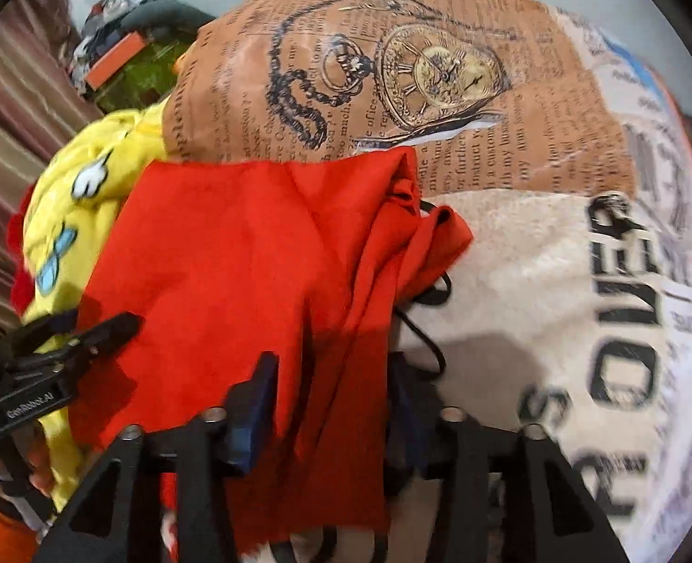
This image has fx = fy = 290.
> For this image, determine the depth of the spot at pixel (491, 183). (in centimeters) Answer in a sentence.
In this image, the depth of the spot at pixel (491, 183) is roughly 14.5 centimeters.
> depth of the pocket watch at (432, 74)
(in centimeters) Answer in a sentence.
From the lens, the pocket watch at (432, 74) is about 18.6 centimeters away.
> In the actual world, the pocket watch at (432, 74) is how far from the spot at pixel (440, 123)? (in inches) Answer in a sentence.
Going straight from the pocket watch at (432, 74) to the spot at pixel (440, 123) covers 2.1 inches.
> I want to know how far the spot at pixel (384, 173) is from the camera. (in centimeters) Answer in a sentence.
The spot at pixel (384, 173) sits 14.6 centimeters from the camera.
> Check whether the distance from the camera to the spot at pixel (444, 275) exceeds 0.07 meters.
Yes
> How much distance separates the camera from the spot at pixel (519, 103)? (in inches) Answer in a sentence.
From where the picture was taken, the spot at pixel (519, 103) is about 5.8 inches away.
